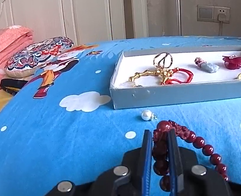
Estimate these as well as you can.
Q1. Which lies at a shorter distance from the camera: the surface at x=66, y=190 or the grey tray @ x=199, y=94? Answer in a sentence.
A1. Of the surface at x=66, y=190 and the grey tray @ x=199, y=94, the camera is closer to the surface at x=66, y=190.

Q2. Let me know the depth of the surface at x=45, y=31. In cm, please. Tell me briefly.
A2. The surface at x=45, y=31 sits 111.1 cm from the camera.

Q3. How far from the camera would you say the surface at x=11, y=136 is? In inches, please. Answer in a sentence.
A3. From the lens, the surface at x=11, y=136 is about 9.3 in away.

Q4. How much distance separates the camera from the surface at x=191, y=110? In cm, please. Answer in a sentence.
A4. The estimated depth of the surface at x=191, y=110 from the camera is 22.6 cm.

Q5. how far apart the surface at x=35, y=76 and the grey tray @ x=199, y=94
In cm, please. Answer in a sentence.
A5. The surface at x=35, y=76 and the grey tray @ x=199, y=94 sit about 38.2 cm from each other.

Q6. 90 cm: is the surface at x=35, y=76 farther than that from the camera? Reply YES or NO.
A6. NO

